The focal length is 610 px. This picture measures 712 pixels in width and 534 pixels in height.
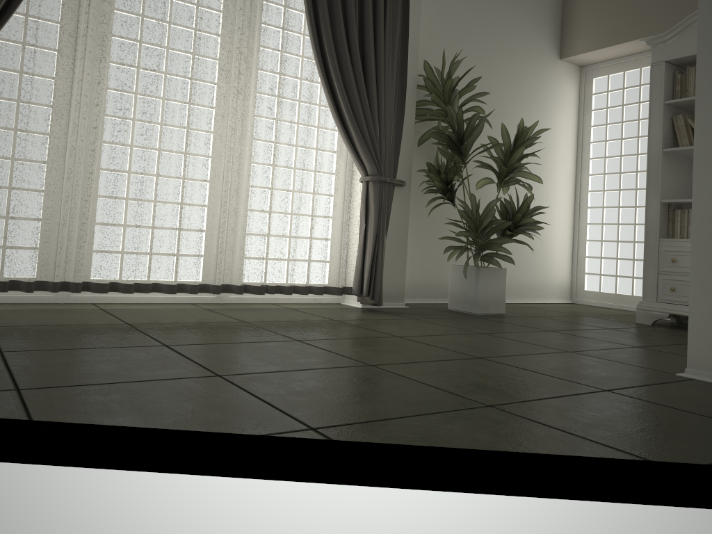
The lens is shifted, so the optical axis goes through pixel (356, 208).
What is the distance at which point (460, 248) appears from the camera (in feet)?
15.3

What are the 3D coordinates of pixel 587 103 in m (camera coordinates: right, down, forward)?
(2.43, -1.10, 6.43)

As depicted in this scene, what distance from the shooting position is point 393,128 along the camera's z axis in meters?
4.53

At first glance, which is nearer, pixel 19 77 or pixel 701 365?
pixel 701 365

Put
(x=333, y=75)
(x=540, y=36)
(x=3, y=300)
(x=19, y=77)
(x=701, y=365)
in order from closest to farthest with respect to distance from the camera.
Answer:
(x=701, y=365), (x=19, y=77), (x=3, y=300), (x=333, y=75), (x=540, y=36)

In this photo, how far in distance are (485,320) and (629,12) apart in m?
3.44

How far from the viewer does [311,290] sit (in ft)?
14.1

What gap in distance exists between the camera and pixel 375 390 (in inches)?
77.0

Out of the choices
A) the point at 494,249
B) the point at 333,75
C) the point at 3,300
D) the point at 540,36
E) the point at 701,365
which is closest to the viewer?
the point at 701,365

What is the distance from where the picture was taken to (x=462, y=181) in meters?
4.87

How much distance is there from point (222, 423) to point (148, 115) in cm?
253

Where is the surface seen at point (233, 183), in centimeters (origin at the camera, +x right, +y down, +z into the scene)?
(-80, -17, 399)

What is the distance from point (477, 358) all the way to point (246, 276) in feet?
6.10

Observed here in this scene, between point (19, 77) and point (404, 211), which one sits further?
point (404, 211)

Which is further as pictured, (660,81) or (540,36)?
(540,36)

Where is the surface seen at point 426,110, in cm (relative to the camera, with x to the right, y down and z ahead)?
(58, -80, 502)

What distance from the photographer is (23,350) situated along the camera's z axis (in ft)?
7.33

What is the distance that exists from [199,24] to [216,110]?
1.74 ft

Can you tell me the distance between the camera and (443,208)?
17.8ft

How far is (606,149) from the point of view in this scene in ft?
20.4

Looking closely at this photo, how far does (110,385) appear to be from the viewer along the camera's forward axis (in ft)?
5.92

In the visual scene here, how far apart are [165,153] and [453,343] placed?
2.03 metres

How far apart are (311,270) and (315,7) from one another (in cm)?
180
